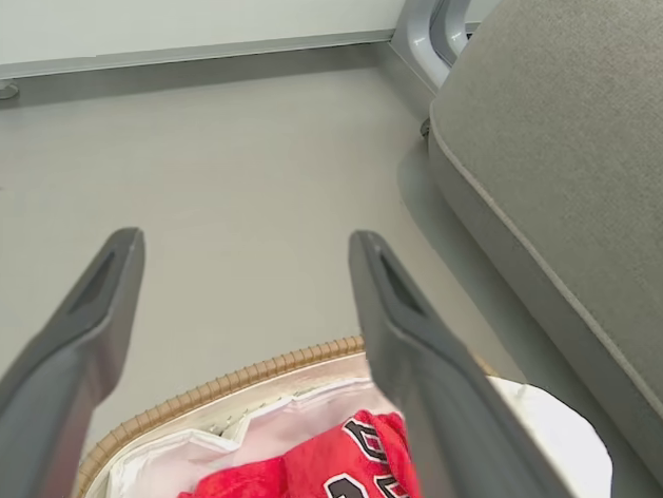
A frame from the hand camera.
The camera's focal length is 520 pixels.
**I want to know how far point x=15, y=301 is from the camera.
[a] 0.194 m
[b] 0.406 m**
b

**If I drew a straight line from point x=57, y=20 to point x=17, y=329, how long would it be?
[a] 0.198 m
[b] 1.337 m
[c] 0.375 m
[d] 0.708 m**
c

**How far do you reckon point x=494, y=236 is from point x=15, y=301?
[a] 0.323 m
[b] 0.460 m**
b

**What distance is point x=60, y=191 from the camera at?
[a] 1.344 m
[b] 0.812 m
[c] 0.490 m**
c

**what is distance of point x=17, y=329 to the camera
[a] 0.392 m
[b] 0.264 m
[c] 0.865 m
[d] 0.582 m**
a

